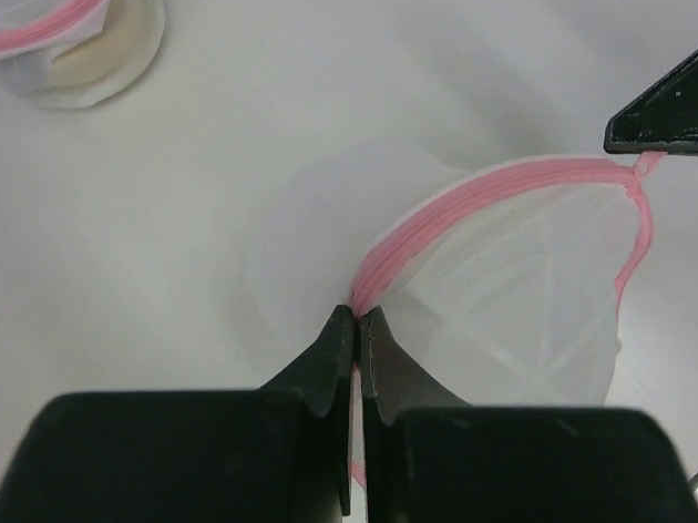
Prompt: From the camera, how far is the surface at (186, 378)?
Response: 13.3 in from the camera.

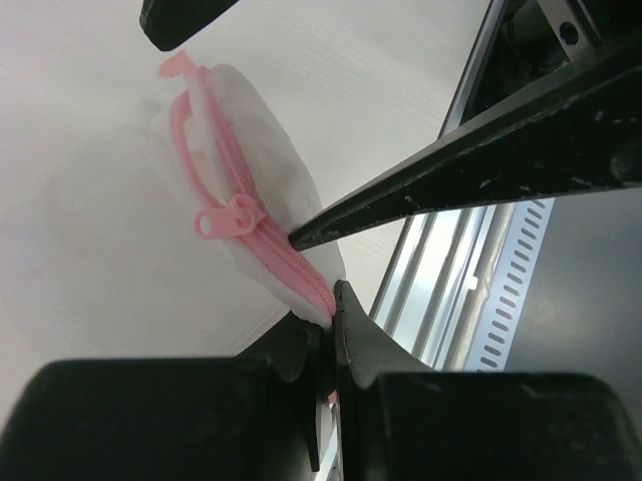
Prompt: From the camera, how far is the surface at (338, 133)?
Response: 12.0 in from the camera.

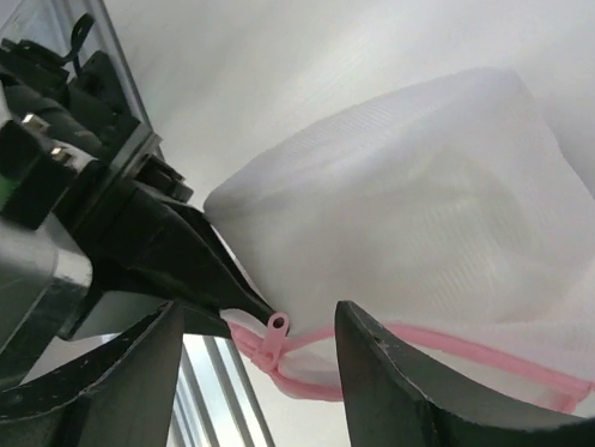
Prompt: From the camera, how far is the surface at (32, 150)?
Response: 3.3 in from the camera.

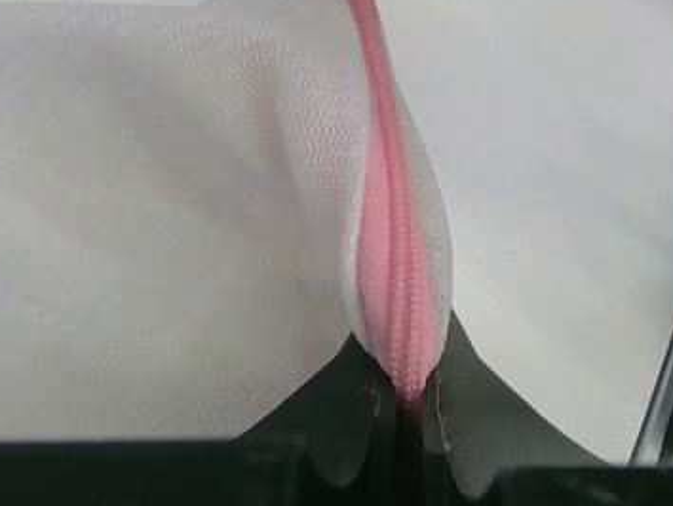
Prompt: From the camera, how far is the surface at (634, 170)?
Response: 17.6 in from the camera.

